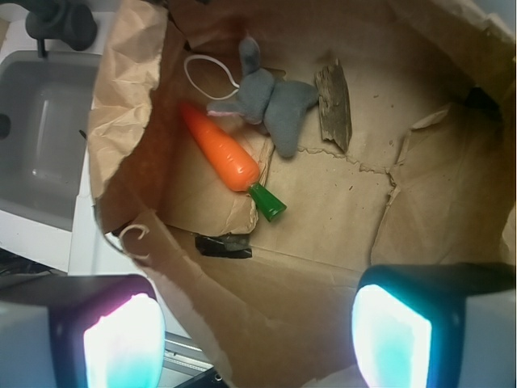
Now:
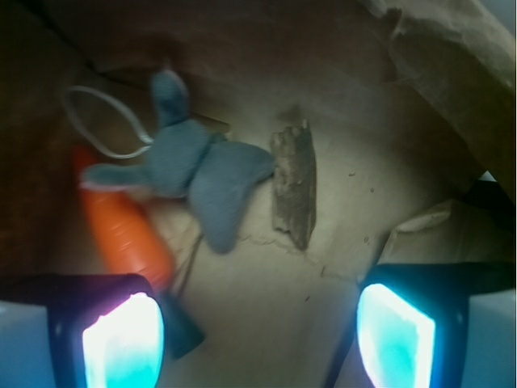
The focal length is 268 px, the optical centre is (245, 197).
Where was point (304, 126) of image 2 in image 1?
[337, 63]
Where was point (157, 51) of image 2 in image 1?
[231, 26]
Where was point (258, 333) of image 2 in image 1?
[318, 214]
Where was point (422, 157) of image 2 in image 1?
[428, 76]
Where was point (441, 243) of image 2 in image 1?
[449, 138]
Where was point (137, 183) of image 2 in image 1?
[237, 110]
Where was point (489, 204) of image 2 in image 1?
[483, 104]
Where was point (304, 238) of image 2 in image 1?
[344, 142]
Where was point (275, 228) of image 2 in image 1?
[323, 140]
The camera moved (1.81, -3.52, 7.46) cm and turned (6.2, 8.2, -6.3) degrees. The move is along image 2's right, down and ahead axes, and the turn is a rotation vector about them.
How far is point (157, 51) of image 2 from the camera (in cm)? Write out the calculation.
In image 1: (231, 26)
Lens distortion: too large to triangulate
Depth by eye ≈ 13.1 cm
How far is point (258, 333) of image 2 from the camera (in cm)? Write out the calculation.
In image 1: (318, 214)
Lens distortion: small
Corrected for the turn = (318, 214) rotated by (-6.2, -8.2, 6.3) degrees = (275, 248)
Parallax in y = 248 − 333 = -85 px
Pixels from centre = 248 − 197 = 51 px
Depth = (focal length × move down − pixels from centre × move ahead) ÷ parallax = (268 × (-3.52) − 51 × 7.46) ÷ (-85) = (-943.36 − 380.46) ÷ (-85) = -1323.82 ÷ (-85) = 15.6 cm
